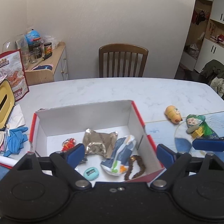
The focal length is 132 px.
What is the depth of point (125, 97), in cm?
54.7
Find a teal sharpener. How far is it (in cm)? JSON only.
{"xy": [91, 173], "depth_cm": 29.5}
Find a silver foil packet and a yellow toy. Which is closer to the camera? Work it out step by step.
Silver foil packet: pixel (98, 141), depth ≈ 33.3 cm
Yellow toy: pixel (173, 114), depth ≈ 45.0 cm
Compare the depths: 33.3 < 45.0
Answer: silver foil packet
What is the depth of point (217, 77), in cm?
125.8
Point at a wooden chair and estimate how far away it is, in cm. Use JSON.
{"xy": [123, 60], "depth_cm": 116.8}
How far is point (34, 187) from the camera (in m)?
0.046
